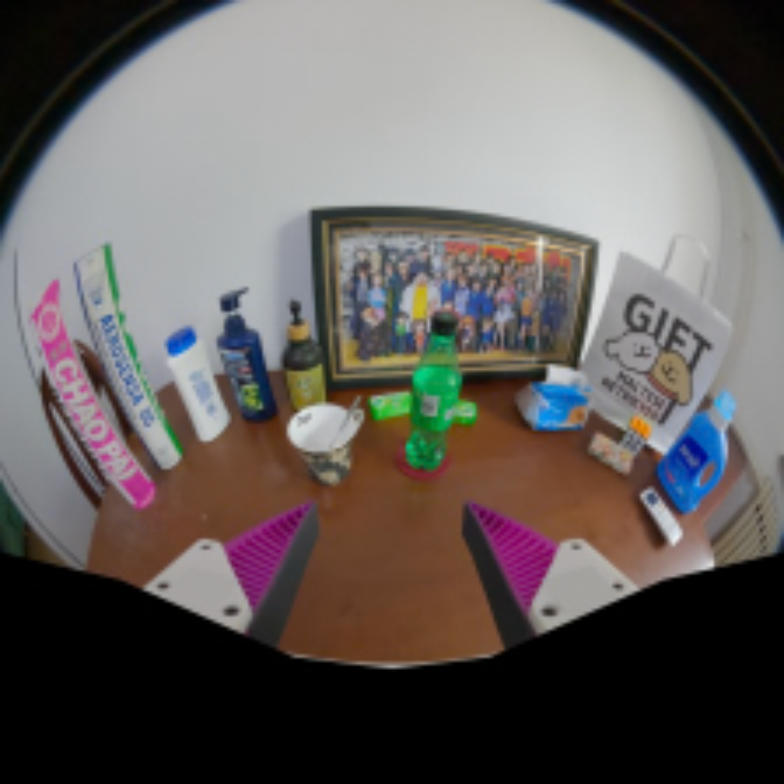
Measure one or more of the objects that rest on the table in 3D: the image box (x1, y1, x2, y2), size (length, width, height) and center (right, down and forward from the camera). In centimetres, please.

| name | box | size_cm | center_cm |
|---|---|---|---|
| patterned paper cup | [287, 402, 364, 486] | [9.9, 9.5, 9.4] | [-9.3, 8.1, 44.5] |

